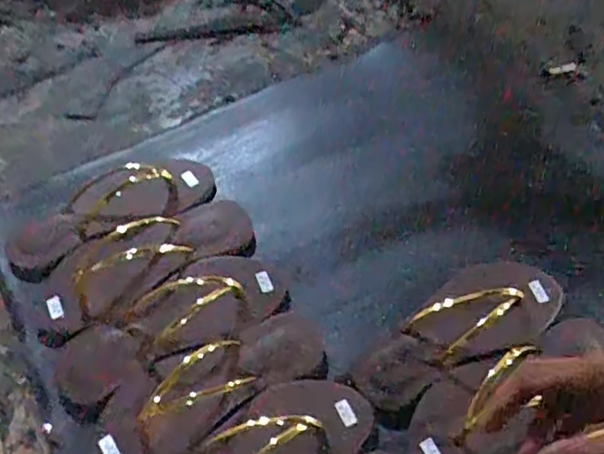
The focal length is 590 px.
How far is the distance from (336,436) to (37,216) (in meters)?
0.433

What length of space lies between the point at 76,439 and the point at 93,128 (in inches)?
16.24

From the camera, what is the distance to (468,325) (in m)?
0.567

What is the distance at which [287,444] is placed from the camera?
52.0 cm

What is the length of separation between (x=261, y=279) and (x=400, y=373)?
0.180 metres

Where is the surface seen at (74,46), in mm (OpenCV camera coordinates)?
(-354, -282, 936)

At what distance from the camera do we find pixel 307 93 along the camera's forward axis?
33.57 inches

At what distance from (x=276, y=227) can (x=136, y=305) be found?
0.183 m

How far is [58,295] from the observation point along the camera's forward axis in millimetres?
636

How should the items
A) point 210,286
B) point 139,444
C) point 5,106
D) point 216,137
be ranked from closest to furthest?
point 139,444 < point 210,286 < point 216,137 < point 5,106

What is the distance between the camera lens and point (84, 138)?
790mm

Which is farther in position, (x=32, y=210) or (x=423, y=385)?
(x=32, y=210)

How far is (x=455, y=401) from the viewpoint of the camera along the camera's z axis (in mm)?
545

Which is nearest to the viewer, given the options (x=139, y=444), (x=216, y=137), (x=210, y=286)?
(x=139, y=444)

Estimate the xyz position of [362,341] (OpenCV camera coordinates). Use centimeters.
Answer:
(6.0, 11.3, 58.2)

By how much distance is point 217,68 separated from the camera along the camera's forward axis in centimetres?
87.9

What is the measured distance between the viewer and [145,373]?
57.7 cm

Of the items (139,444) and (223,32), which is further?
(223,32)

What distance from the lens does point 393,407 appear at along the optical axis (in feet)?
1.809

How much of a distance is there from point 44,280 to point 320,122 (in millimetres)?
389

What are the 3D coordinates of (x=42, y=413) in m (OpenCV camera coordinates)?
(-0.250, 0.179, 0.580)

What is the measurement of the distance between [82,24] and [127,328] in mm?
590

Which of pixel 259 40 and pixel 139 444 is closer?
pixel 139 444
